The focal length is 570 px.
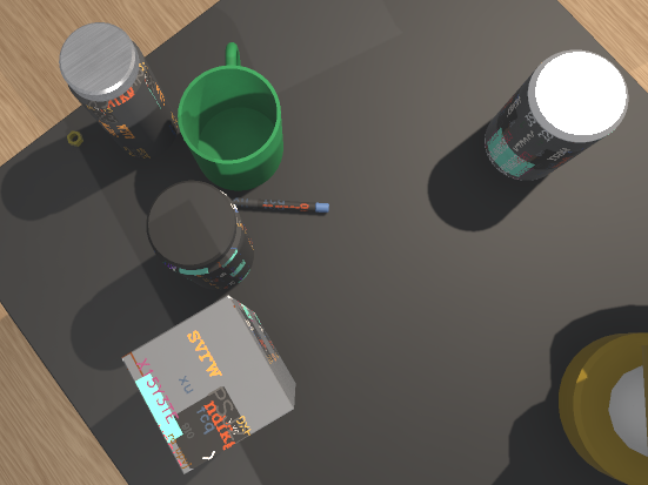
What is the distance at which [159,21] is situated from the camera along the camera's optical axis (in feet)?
4.570

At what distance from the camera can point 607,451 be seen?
0.481 meters

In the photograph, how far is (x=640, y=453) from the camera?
48.2 centimetres

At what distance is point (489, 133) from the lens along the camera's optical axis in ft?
1.777

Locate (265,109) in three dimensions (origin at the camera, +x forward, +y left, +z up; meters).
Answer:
(0.535, 0.056, 0.124)

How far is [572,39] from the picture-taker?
0.582m

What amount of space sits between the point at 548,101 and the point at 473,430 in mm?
282

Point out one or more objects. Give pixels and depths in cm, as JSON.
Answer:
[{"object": "jar", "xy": [118, 88], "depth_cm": 40.5}, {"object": "pen", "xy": [280, 204], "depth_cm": 53.1}, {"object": "mug", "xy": [233, 125], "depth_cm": 54.8}, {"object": "can", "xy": [556, 114], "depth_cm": 44.9}]

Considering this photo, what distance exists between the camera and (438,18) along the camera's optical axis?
580 millimetres

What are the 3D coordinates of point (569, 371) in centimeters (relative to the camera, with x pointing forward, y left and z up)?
(51.3, -21.2, -11.3)

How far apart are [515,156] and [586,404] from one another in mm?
215

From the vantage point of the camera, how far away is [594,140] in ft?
1.479

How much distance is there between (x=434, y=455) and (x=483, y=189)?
247 millimetres

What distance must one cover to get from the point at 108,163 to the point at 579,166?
0.447m

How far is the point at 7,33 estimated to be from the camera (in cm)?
137.1
